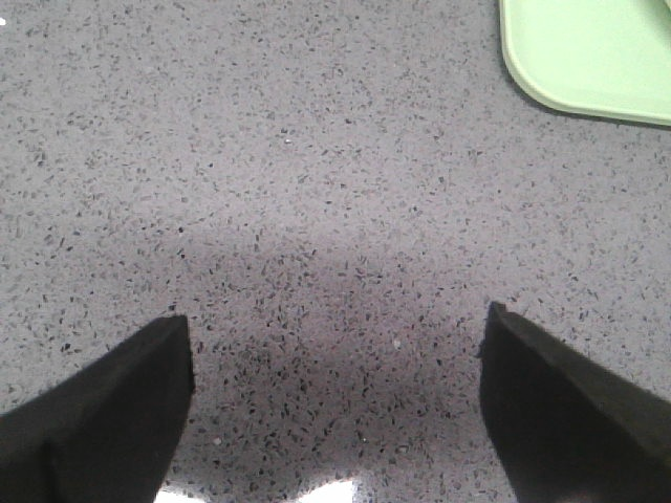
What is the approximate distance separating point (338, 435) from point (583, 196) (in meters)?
0.166

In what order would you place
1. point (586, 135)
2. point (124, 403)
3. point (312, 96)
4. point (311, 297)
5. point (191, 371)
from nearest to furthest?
point (124, 403) → point (191, 371) → point (311, 297) → point (312, 96) → point (586, 135)

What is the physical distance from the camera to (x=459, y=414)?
0.213m

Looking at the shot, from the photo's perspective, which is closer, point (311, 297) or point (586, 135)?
point (311, 297)

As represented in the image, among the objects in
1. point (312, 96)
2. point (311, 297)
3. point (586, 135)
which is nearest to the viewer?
point (311, 297)

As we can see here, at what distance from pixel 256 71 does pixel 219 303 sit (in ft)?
0.370

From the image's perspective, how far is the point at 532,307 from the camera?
0.235 metres

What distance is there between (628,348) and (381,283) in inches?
4.64

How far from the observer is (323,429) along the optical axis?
7.98 inches

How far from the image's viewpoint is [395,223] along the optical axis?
235 millimetres

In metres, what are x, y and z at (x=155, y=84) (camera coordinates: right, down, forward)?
(-0.083, -0.066, 0.238)

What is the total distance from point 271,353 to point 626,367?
0.522ft

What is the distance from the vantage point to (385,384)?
0.212m

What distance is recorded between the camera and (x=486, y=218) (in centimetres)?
24.5

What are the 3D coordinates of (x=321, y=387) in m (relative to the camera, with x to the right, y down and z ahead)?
(-0.006, 0.064, 0.207)

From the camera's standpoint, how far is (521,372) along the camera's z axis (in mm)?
94

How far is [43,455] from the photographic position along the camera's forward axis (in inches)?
2.50

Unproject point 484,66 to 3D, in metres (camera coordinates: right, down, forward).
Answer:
(0.078, -0.085, 0.273)

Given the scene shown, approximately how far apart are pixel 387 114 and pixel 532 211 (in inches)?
3.33

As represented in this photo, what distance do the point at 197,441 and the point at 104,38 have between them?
0.603ft

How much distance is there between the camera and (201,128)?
0.234 metres

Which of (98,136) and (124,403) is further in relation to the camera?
(98,136)

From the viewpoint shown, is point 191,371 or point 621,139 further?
point 621,139
